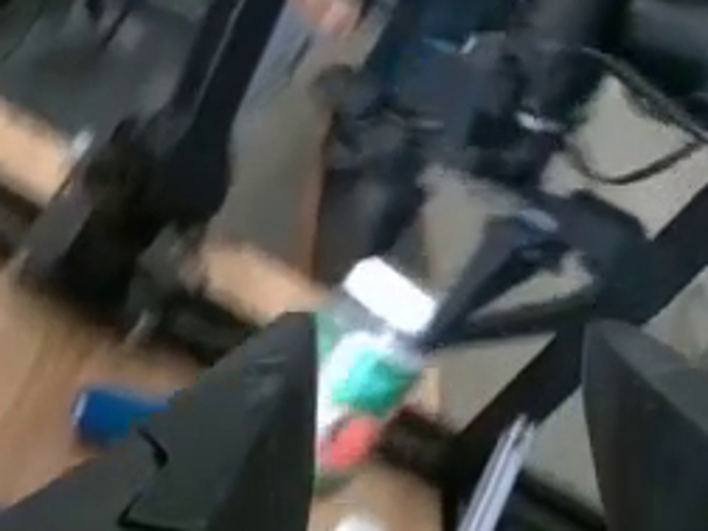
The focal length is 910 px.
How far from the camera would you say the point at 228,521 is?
2.66 inches

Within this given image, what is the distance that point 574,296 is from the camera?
0.723m

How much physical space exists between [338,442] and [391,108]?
173 mm

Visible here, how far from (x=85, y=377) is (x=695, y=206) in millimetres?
469

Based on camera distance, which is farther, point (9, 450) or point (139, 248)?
point (139, 248)

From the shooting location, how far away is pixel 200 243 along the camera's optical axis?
815 millimetres

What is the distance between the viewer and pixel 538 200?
453mm

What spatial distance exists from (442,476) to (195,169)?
0.352 m

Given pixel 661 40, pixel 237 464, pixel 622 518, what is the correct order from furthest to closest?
pixel 661 40 > pixel 622 518 > pixel 237 464

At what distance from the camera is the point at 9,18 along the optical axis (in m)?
2.354

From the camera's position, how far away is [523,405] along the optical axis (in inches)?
30.56

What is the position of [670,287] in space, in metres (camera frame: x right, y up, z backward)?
(0.236, -0.016, -0.674)

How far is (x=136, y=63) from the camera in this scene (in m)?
2.575

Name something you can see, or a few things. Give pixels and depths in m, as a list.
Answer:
- bottle [375,363]: 0.444 m

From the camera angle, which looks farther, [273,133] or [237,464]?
[273,133]

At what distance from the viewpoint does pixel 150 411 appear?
26.49 inches

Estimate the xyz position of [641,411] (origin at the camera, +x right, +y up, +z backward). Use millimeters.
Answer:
(28, -14, -89)

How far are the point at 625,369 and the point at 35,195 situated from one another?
77.4cm
